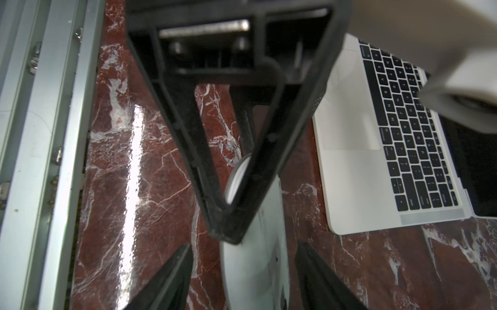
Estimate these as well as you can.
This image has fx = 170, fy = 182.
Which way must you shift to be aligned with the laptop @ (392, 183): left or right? Easy: right.
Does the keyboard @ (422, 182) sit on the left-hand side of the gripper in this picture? No
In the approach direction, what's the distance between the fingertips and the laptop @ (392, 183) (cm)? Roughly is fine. Close to 11 cm.
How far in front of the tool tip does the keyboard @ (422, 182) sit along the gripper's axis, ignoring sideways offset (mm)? Close to 121 mm.
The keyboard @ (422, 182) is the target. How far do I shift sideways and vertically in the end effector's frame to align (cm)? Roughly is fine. It's 22 cm to the right and 4 cm down in the gripper's frame.
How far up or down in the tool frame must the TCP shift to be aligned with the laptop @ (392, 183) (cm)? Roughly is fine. The gripper's vertical error to the laptop @ (392, 183), expressed in its own frame, is 4 cm down.
